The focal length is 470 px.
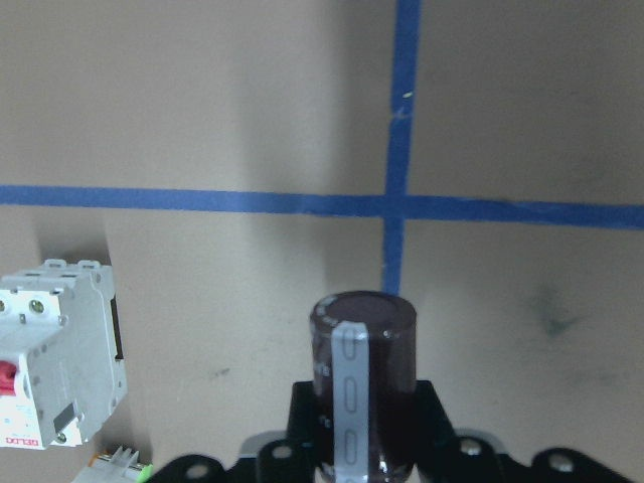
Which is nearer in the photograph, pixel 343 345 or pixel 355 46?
pixel 343 345

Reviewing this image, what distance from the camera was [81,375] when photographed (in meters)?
0.208

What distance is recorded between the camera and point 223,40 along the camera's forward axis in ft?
0.641

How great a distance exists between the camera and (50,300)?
0.190 metres

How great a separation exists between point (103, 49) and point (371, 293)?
0.519 feet

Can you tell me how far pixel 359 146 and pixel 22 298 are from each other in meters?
0.153

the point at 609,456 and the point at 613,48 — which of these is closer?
the point at 613,48

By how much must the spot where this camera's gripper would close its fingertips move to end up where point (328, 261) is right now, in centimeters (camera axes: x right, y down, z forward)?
(-1.1, -4.9, 5.8)

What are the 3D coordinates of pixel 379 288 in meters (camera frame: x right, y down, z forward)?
(0.025, 0.023, 0.220)

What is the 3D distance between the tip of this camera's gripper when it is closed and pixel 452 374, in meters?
0.086

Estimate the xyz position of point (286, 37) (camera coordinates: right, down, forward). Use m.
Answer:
(-0.017, -0.084, 0.193)

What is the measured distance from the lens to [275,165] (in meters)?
0.209

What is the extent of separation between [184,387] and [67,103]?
15.1 cm

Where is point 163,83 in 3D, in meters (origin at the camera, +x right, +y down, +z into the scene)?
(-0.071, -0.069, 0.203)

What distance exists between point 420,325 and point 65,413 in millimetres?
162

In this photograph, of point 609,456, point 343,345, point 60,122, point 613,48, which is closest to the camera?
point 343,345

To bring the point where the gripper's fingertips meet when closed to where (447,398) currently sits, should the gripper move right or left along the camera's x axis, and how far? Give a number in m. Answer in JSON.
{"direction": "right", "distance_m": 0.049}

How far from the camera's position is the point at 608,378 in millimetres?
222

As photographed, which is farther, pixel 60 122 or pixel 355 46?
pixel 60 122

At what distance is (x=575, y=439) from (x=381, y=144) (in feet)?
0.580

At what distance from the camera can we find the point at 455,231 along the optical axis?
209 millimetres

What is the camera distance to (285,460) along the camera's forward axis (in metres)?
0.109

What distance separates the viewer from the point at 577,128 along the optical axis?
0.193m

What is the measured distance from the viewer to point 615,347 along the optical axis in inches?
8.57

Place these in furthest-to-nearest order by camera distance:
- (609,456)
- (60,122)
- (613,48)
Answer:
(609,456), (60,122), (613,48)

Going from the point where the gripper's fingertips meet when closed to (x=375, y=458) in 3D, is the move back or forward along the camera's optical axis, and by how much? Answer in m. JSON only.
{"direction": "back", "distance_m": 0.030}
